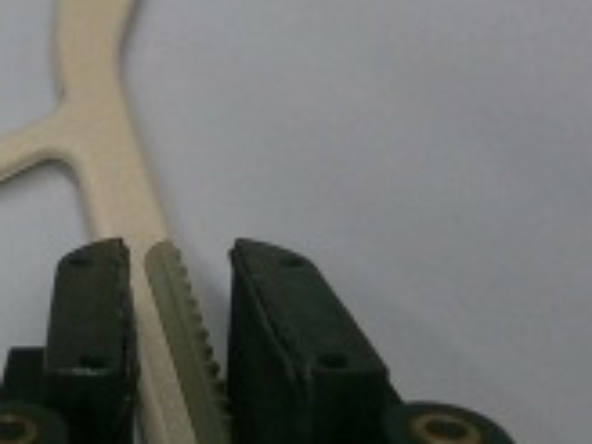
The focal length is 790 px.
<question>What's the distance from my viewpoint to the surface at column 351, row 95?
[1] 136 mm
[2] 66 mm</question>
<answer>[1] 136 mm</answer>
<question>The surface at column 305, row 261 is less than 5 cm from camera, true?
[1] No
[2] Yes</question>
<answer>[1] No</answer>
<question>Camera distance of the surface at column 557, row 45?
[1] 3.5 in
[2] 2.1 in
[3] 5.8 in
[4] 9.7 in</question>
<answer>[3] 5.8 in</answer>
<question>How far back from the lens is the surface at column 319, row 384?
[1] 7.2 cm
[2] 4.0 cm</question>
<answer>[1] 7.2 cm</answer>
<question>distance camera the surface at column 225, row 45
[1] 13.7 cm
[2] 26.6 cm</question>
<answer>[1] 13.7 cm</answer>
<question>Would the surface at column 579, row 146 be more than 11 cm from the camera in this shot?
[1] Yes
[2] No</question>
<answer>[1] Yes</answer>
